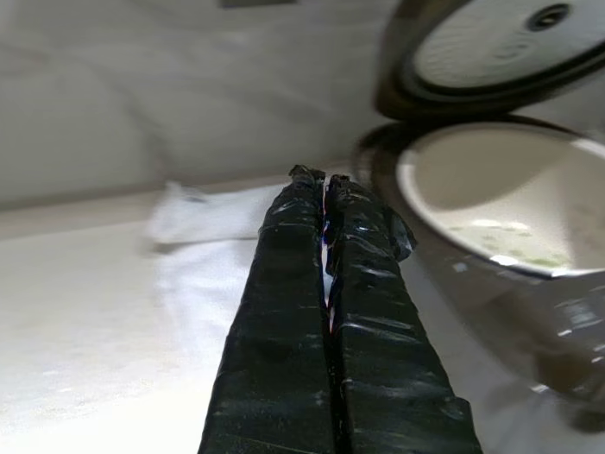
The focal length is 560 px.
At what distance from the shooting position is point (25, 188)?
2.226 feet

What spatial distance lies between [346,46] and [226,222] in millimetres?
255

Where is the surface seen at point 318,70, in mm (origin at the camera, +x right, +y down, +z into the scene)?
(18, -190, 692)

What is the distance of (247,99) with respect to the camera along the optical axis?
69.1 centimetres

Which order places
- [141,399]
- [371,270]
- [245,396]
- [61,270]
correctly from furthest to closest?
[61,270] → [141,399] → [371,270] → [245,396]

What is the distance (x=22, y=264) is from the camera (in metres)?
0.657

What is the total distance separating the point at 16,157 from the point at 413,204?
470 millimetres

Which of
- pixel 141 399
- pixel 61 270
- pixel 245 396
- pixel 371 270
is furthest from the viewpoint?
pixel 61 270

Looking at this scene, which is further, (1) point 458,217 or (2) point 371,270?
(1) point 458,217

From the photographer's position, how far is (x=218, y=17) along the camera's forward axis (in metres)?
0.619

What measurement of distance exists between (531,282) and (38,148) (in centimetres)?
55.4

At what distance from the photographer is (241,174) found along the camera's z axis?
75.3cm

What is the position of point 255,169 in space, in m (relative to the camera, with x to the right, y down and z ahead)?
(-0.066, -0.076, 0.756)

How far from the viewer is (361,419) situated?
0.072 metres

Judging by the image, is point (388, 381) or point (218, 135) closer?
point (388, 381)

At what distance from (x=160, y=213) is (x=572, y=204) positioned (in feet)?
1.466

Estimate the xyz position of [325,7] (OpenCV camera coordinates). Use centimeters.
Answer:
(2.4, -24.8, 64.6)

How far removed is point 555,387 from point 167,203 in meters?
0.461

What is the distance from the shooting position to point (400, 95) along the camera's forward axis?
52.1 cm

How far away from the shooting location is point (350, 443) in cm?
7.0

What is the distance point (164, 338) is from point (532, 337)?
0.365m

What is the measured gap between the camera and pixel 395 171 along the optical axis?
530 millimetres

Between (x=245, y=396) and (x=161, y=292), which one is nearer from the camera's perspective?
(x=245, y=396)
